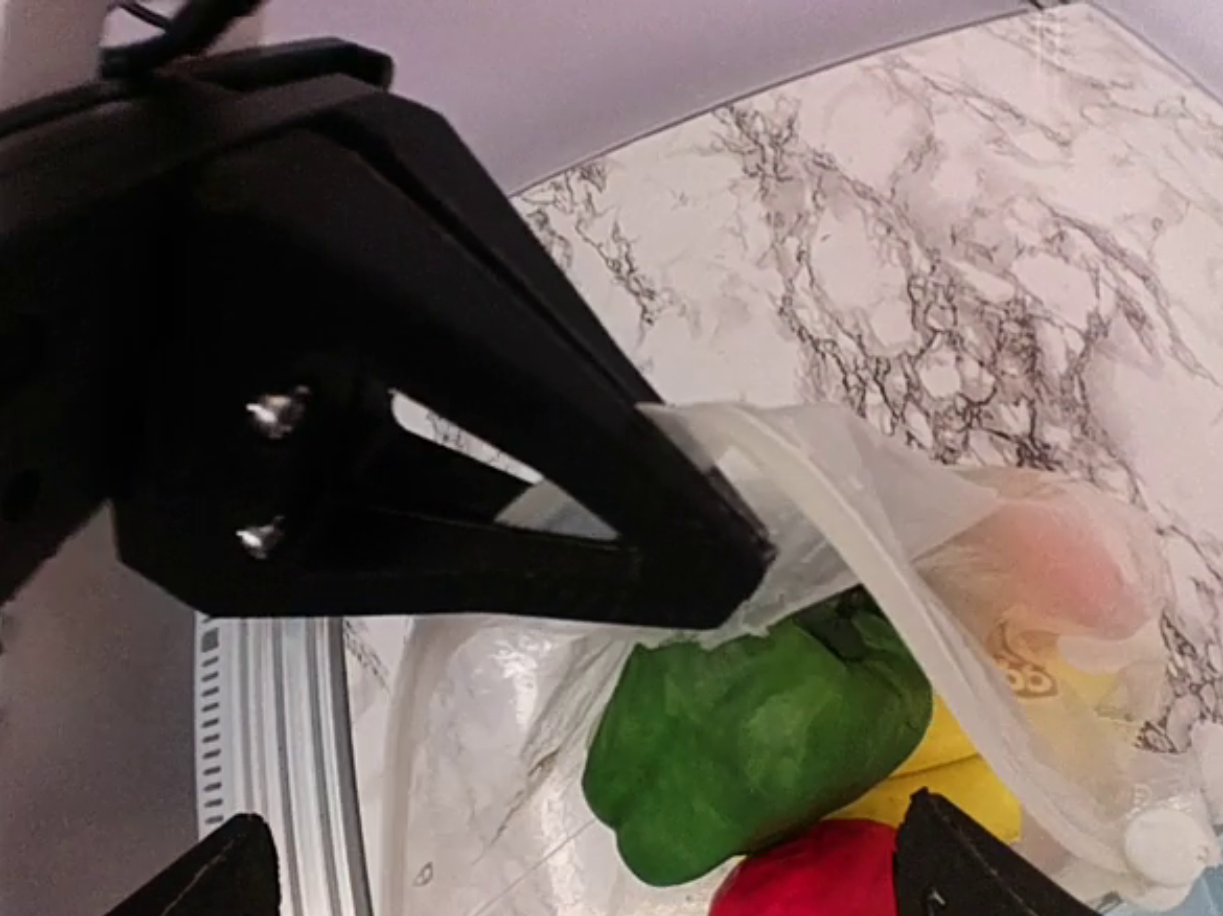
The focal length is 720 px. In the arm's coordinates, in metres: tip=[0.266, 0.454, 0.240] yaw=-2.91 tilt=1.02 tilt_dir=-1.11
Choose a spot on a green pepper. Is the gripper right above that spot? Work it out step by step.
Green pepper: at (728, 747)
Going straight down, the gripper lands at: (689, 862)
Error right in the image ≈ 0.014 m
Error up in the image ≈ 0.023 m
Image right, in the arm's axes = (cos(yaw), sin(yaw)) = (cos(-2.91), sin(-2.91)) = (-0.973, -0.230)
Image up, in the arm's axes = (-sin(yaw), cos(yaw)) = (0.230, -0.973)
Move = error right * image right + error up * image up = 0.014 * (-0.973, -0.230) + 0.023 * (0.230, -0.973) = (-0.008, -0.026) m
Target = tip + move = (0.266, 0.454) + (-0.008, -0.026) = (0.258, 0.428) m
Length of the move = sqrt((-0.008)^2 + (-0.026)^2) = 0.027 m
Lined up (within 0.02 m)? 0.027 >= 0.02, so no
